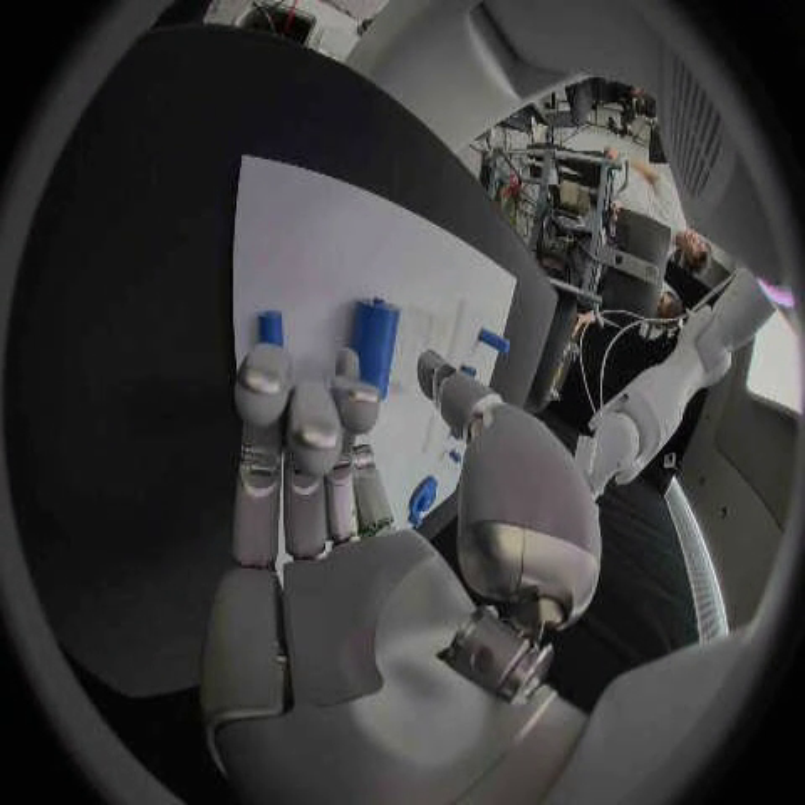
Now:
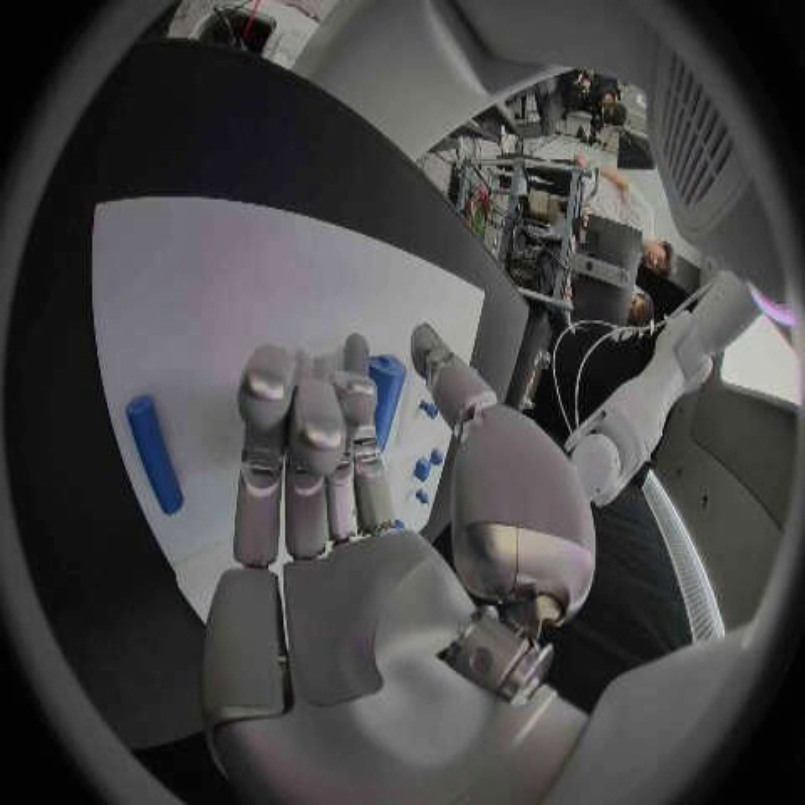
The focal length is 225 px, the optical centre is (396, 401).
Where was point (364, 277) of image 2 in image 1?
[420, 257]
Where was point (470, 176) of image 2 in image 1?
[501, 166]
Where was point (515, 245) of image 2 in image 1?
[546, 235]
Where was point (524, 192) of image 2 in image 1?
[554, 182]
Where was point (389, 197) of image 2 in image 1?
[440, 193]
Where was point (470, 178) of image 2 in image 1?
[501, 167]
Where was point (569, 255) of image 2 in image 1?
[599, 247]
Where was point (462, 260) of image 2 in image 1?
[496, 248]
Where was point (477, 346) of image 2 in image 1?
[507, 327]
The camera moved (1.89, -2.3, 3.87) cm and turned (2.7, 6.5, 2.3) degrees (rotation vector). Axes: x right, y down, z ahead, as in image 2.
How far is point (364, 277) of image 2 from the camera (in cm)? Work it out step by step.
Match in image 1: (420, 257)
Lens distortion: too large to triangulate
Estimated depth ≈ 15.0 cm
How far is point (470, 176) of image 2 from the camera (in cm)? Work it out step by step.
Match in image 1: (501, 166)
Lens distortion: too large to triangulate
Estimated depth ≈ 112.4 cm
